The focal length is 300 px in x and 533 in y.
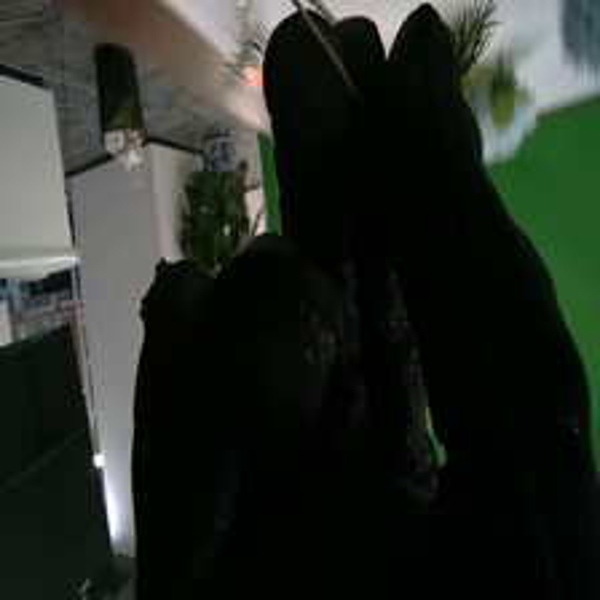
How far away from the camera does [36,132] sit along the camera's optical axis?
5.613 ft

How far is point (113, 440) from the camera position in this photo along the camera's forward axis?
2.886 m

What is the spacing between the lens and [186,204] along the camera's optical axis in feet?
9.521

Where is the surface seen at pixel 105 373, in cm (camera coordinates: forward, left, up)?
(286.2, 187.9, -40.7)

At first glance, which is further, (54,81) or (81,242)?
(81,242)

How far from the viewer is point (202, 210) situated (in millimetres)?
2800

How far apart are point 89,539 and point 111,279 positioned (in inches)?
95.19

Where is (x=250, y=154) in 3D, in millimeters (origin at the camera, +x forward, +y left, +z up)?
(3075, 534, 823)

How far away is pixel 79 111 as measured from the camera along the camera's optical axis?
2079 millimetres

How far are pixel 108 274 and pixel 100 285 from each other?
0.113 meters

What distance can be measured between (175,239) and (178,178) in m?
0.330

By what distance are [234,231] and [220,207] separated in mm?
180

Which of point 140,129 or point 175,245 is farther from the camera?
point 175,245

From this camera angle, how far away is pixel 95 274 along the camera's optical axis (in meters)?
2.818

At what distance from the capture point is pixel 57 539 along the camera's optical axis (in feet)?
2.272

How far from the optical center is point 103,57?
5.471 feet

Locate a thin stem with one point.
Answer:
[325,46]

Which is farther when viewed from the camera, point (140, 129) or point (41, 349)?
point (140, 129)
